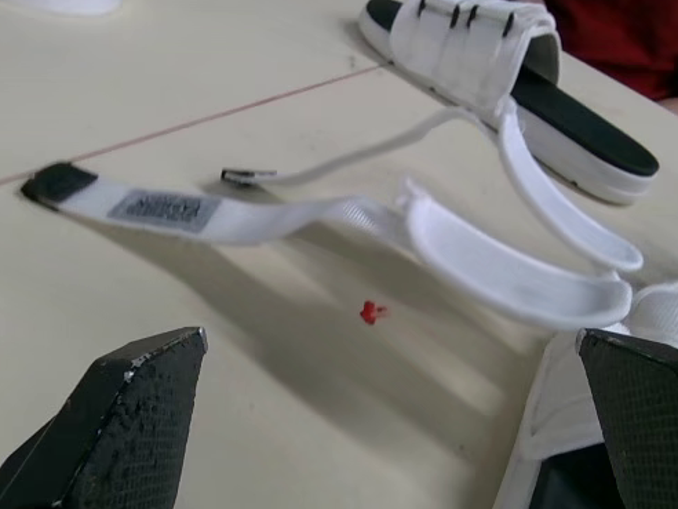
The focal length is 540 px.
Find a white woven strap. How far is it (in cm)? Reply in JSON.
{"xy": [467, 42], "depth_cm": 36.6}
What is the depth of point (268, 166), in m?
0.25
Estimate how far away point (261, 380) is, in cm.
16.5
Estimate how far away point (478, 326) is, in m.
0.22
